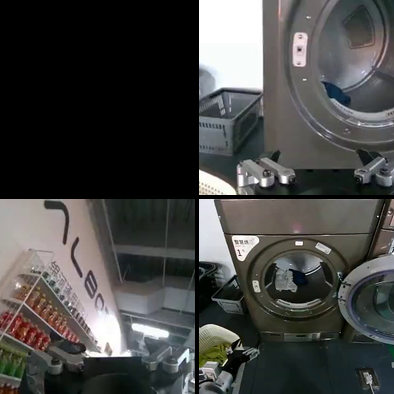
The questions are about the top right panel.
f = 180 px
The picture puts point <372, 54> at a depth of 4 inches.
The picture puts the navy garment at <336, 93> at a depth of 3 inches.
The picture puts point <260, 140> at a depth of 3 inches.
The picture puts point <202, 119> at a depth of 3 inches.
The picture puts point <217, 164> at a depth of 3 inches.
